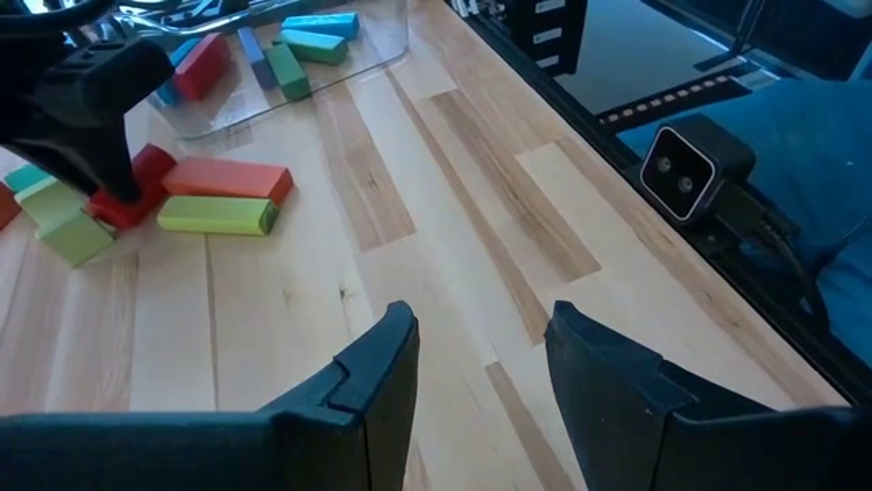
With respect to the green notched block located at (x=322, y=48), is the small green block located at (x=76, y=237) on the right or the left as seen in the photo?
left

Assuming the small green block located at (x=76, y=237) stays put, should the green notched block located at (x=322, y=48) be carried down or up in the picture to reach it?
down

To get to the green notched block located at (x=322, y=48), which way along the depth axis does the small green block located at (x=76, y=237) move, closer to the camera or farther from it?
farther

